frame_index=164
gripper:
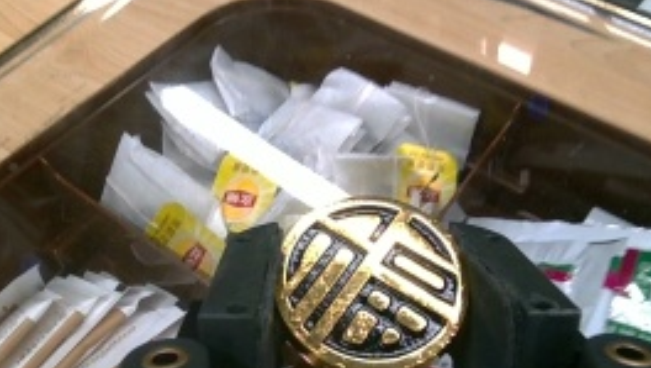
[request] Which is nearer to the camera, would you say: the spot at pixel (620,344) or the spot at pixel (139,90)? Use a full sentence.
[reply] Of the spot at pixel (620,344) and the spot at pixel (139,90), the shallower in depth is the spot at pixel (620,344).
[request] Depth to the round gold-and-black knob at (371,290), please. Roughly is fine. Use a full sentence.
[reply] The photo places the round gold-and-black knob at (371,290) at a depth of 84 mm.
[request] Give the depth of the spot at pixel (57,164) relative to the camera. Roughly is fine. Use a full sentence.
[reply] The spot at pixel (57,164) appears at a camera distance of 189 mm.
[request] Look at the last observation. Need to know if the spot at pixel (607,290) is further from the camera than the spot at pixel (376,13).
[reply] Nope
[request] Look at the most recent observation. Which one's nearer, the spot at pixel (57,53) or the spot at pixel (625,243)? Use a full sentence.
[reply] Checking the spot at pixel (57,53) against the spot at pixel (625,243), the one with less depth is the spot at pixel (625,243).
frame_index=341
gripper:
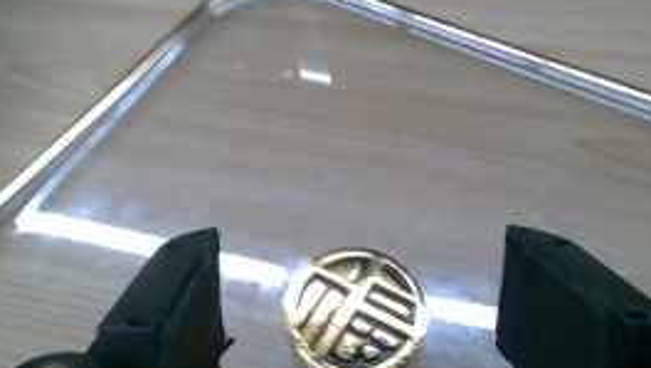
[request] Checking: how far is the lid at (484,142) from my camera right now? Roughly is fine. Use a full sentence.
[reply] From the viewpoint of this photo, the lid at (484,142) is 186 mm away.
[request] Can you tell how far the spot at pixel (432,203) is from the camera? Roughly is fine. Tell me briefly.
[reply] The spot at pixel (432,203) sits 173 mm from the camera.
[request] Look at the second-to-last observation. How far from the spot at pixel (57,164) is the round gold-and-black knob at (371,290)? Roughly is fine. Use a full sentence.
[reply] As the crow flies, the round gold-and-black knob at (371,290) to the spot at pixel (57,164) is 148 mm.
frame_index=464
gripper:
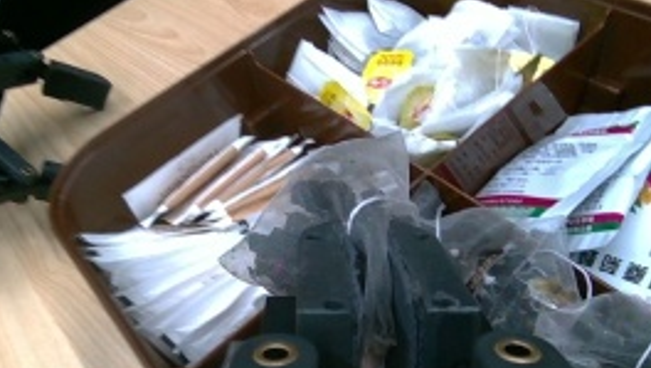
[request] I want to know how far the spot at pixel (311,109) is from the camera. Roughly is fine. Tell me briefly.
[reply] The depth of the spot at pixel (311,109) is 260 mm.
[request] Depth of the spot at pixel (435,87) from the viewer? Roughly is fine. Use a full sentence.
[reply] The photo places the spot at pixel (435,87) at a depth of 252 mm.
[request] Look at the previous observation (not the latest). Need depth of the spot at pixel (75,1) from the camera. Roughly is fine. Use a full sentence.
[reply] In camera coordinates, the spot at pixel (75,1) has a depth of 243 mm.
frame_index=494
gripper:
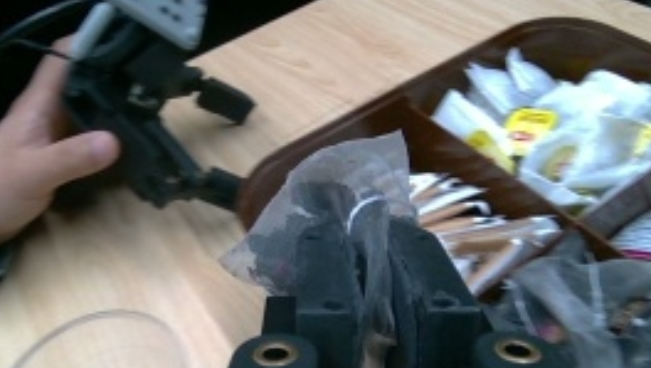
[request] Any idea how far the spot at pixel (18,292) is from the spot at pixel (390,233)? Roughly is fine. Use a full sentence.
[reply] In the real scene, the spot at pixel (18,292) and the spot at pixel (390,233) are separated by 307 mm, point to point.
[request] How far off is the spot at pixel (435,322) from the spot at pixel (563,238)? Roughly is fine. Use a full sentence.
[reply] A straight line from the spot at pixel (563,238) to the spot at pixel (435,322) would be 192 mm long.
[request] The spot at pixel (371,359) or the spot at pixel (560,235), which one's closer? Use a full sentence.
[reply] Between the spot at pixel (560,235) and the spot at pixel (371,359), the one that comes first in depth is the spot at pixel (371,359).
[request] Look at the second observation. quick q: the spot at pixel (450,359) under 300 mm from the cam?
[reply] Yep
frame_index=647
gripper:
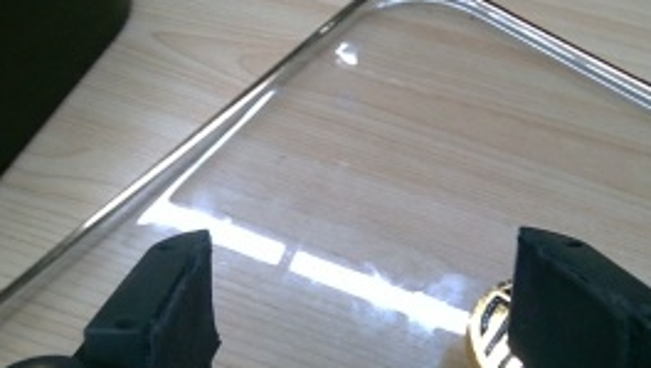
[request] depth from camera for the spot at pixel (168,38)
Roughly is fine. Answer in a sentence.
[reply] The distance from the camera to the spot at pixel (168,38) comes out to 224 mm.
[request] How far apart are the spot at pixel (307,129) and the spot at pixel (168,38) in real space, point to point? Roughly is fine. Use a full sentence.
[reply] The straight-line distance between the spot at pixel (307,129) and the spot at pixel (168,38) is 74 mm.
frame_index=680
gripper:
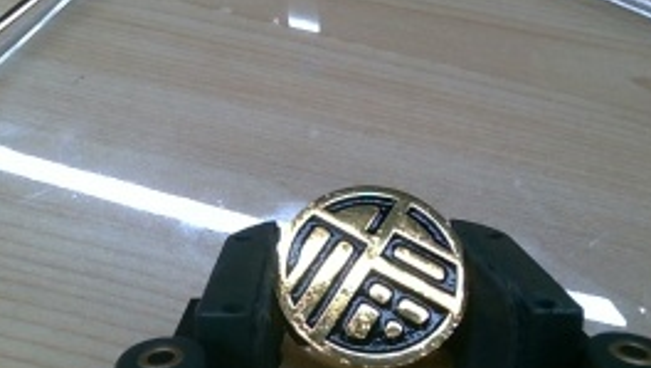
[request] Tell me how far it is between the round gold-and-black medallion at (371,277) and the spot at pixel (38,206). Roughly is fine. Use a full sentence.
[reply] Measured in 3D, the distance from the round gold-and-black medallion at (371,277) to the spot at pixel (38,206) is 87 mm.
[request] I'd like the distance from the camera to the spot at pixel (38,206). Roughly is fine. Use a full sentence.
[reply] The camera is separated from the spot at pixel (38,206) by 127 mm.
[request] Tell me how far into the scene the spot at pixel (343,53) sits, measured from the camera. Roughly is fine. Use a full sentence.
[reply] In camera coordinates, the spot at pixel (343,53) has a depth of 153 mm.
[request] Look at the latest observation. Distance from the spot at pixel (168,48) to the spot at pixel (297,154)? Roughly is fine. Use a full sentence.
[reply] A straight line from the spot at pixel (297,154) to the spot at pixel (168,48) would be 51 mm long.
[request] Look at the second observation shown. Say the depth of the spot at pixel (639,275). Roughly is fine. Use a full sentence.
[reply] The distance from the camera to the spot at pixel (639,275) is 155 mm.
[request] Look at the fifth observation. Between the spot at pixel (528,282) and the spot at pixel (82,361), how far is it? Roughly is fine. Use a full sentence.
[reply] The Euclidean distance from the spot at pixel (82,361) to the spot at pixel (528,282) measures 72 mm.
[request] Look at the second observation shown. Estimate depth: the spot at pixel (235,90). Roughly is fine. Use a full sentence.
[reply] The camera is separated from the spot at pixel (235,90) by 206 mm.
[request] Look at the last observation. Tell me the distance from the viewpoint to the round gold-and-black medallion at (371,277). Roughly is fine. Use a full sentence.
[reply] From the lens, the round gold-and-black medallion at (371,277) is about 85 mm away.
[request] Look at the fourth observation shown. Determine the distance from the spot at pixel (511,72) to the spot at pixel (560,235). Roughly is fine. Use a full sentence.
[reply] The spot at pixel (511,72) and the spot at pixel (560,235) sit about 139 mm from each other.
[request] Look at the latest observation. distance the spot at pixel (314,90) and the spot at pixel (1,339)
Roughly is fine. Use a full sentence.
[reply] The distance separating the spot at pixel (314,90) and the spot at pixel (1,339) is roughly 95 mm.
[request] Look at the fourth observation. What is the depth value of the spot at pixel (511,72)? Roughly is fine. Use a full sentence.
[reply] The spot at pixel (511,72) lies at roughly 345 mm from the camera.
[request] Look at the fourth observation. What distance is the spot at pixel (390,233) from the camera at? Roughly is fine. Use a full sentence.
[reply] The spot at pixel (390,233) appears at a camera distance of 102 mm.
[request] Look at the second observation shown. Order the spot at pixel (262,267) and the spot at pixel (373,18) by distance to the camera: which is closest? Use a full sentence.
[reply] In the comparison between the spot at pixel (262,267) and the spot at pixel (373,18), the closer to the camera is the spot at pixel (262,267).
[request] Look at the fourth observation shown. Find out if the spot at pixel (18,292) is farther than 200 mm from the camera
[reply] Yep
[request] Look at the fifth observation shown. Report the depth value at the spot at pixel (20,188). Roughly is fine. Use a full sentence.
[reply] In camera coordinates, the spot at pixel (20,188) has a depth of 182 mm.
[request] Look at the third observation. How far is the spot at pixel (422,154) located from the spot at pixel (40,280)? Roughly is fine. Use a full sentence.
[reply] Taking depth into account, the spot at pixel (422,154) and the spot at pixel (40,280) are 212 mm apart.
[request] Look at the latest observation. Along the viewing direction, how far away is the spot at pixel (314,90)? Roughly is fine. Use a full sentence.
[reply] The spot at pixel (314,90) has a depth from the camera of 146 mm.
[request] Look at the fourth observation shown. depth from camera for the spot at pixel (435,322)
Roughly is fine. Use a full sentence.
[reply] The range from the camera to the spot at pixel (435,322) is 74 mm.
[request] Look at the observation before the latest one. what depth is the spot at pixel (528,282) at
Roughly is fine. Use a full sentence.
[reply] The camera is separated from the spot at pixel (528,282) by 94 mm.
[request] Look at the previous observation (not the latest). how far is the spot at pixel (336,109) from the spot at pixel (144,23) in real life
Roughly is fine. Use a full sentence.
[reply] In the real scene, the spot at pixel (144,23) and the spot at pixel (336,109) are separated by 92 mm, point to point.
